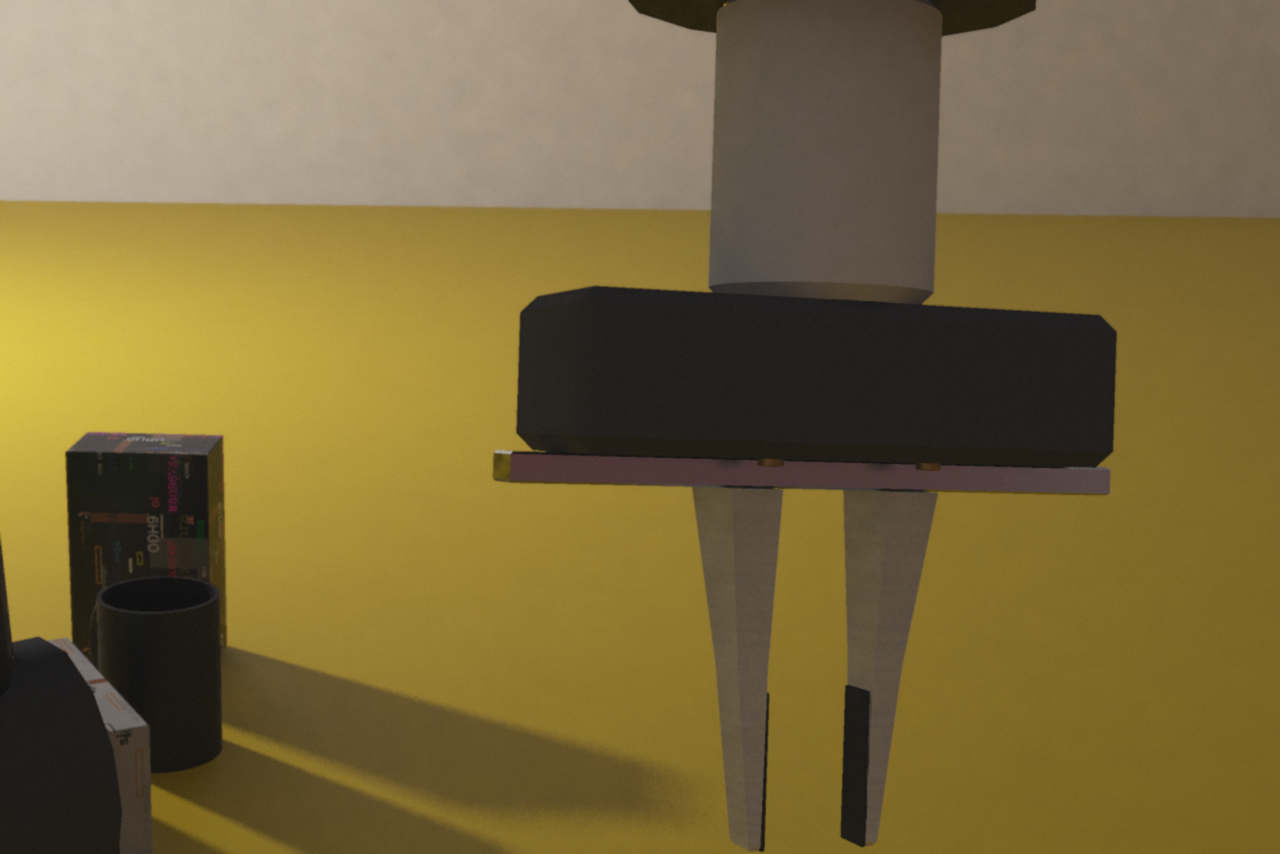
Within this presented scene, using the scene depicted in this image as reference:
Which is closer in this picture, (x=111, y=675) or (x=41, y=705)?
(x=41, y=705)

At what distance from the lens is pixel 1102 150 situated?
14.640ft

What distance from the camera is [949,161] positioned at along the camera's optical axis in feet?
14.493

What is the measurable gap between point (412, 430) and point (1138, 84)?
2.713m

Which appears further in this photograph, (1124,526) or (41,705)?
(1124,526)

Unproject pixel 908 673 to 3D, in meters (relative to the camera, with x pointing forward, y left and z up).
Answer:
(1.509, -0.205, -0.189)

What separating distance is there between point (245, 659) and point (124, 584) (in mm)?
196

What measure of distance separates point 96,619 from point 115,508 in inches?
4.64

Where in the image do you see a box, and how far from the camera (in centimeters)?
(143, 515), 143.3 centimeters

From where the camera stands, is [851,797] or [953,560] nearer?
[851,797]

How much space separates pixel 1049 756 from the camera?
1.356 metres

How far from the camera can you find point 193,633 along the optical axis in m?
1.272

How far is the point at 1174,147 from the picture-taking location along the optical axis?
4.485 meters

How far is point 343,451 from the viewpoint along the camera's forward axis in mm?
2131

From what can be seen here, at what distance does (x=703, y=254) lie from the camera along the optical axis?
368.2cm

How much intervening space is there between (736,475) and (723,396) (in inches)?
0.94

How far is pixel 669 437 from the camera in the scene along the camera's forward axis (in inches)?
14.39

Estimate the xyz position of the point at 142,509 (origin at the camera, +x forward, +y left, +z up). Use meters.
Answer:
(1.432, 0.361, -0.060)
